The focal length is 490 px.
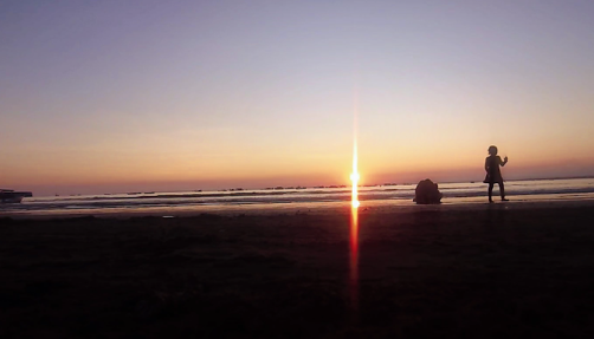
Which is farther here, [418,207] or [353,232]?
[418,207]

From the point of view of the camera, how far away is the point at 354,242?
925 cm

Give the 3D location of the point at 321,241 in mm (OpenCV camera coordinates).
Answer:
(483, 1429, 9715)

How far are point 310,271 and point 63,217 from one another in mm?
16214

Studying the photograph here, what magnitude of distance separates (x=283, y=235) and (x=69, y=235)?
540 centimetres

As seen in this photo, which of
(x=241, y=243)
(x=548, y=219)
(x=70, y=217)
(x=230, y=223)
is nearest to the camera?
(x=241, y=243)

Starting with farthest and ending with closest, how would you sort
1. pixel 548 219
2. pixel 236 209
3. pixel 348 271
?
1. pixel 236 209
2. pixel 548 219
3. pixel 348 271

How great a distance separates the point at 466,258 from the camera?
7.25 m

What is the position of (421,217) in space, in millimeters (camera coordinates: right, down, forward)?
(3486, 1354, 13626)

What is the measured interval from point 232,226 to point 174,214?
361 inches

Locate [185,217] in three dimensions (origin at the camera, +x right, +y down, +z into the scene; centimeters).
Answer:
(-416, 181, 1839)

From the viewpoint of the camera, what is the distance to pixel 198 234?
37.2ft

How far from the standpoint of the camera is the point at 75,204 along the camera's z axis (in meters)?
38.8

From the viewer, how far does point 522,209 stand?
14685mm

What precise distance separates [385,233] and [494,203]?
9364 mm

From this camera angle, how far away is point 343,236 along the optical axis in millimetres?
10282

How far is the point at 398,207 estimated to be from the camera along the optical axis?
20.6 m

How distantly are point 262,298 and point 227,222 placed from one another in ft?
33.0

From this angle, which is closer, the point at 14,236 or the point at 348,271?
the point at 348,271

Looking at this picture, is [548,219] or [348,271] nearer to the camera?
[348,271]

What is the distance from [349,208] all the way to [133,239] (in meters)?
11.9

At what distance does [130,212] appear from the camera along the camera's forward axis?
2553 centimetres

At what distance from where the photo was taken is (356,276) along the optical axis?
6.20 m
